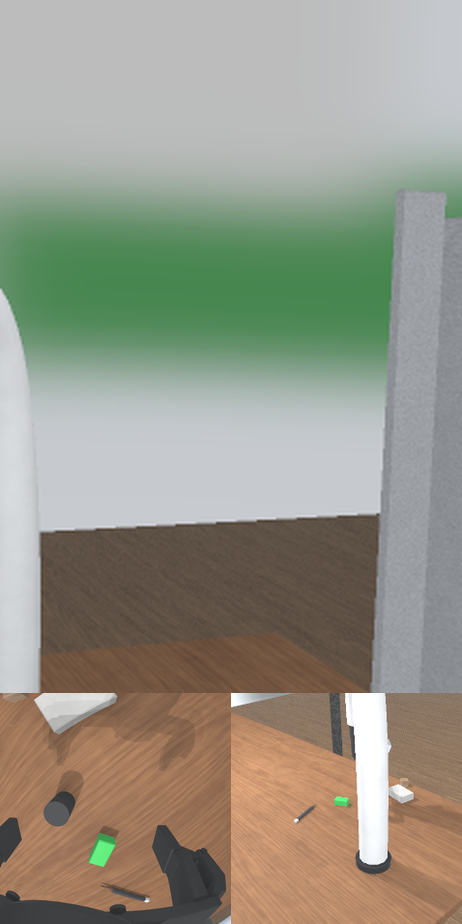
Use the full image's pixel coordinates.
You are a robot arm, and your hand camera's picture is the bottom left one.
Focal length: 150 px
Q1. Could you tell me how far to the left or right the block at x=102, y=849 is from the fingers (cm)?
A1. 1.3 centimetres to the right.

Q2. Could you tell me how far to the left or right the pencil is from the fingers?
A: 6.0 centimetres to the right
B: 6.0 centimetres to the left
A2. A

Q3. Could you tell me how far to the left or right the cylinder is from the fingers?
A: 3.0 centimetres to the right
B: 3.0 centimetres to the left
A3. B

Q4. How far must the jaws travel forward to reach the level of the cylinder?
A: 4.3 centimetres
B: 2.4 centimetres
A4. A

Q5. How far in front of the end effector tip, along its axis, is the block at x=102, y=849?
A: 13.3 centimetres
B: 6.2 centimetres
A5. B

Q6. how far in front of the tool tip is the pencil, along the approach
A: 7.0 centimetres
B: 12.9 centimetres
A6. A

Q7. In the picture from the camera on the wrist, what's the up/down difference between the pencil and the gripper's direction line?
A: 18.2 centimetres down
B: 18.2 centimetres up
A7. A

